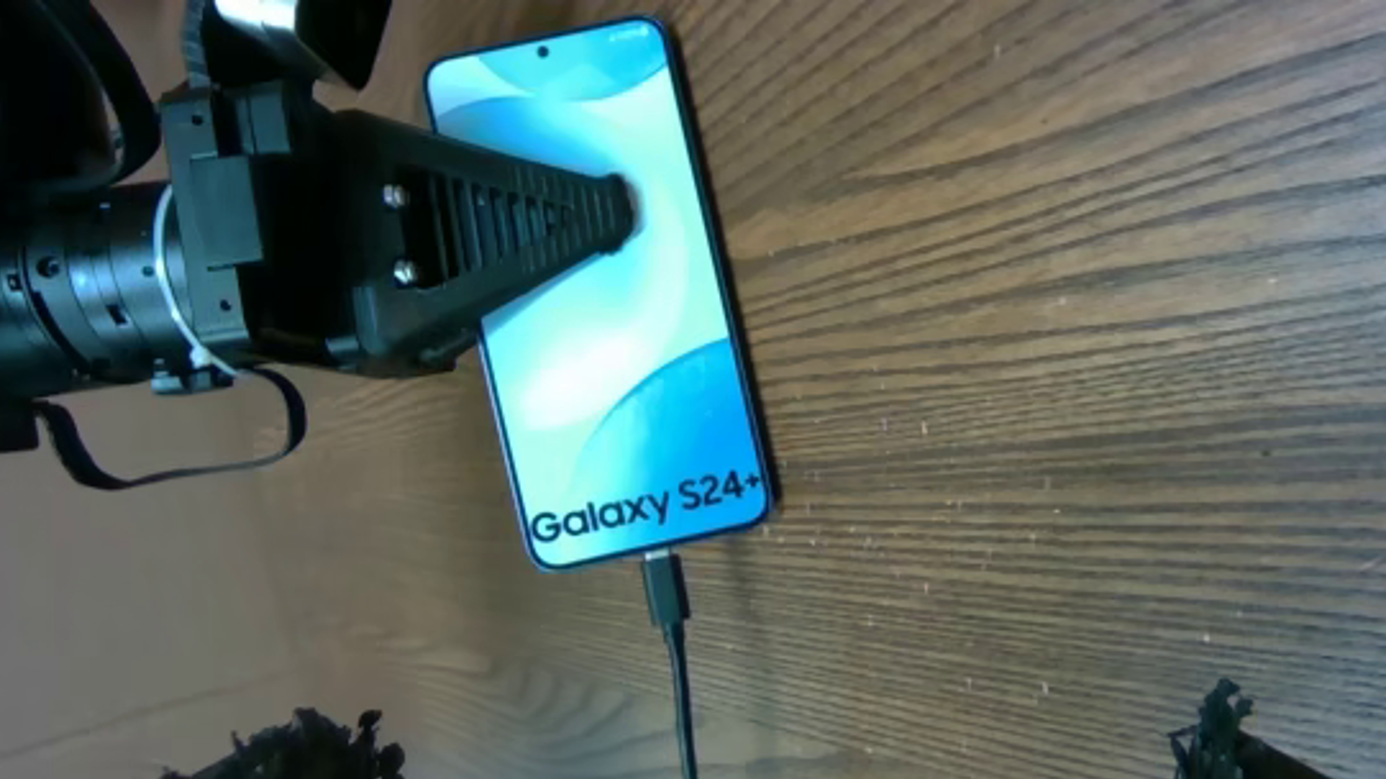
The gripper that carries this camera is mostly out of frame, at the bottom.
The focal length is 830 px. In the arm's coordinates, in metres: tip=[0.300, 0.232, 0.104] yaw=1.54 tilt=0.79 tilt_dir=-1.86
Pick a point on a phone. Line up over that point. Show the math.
Phone: pixel (613, 349)
Spot straight below the gripper: (1163, 531)
Offset right in the image ≈ -0.153 m
Offset up in the image ≈ 0.027 m
Image right, in the arm's axes = (cos(yaw), sin(yaw)) = (cos(1.54), sin(1.54)) = (0.031, 1.000)
Image up, in the arm's axes = (-sin(yaw), cos(yaw)) = (-1.000, 0.031)
Move = offset right * image right + offset up * image up = -0.153 * (0.031, 1.000) + 0.027 * (-1.000, 0.031) = (-0.032, -0.152) m
Target = tip + move = (0.300, 0.232) + (-0.032, -0.152) = (0.268, 0.080) m
Distance to move = sqrt((-0.032)^2 + (-0.152)^2) = 0.155 m
Lined up to begin with (within 0.02 m)? 0.155 >= 0.02, so no
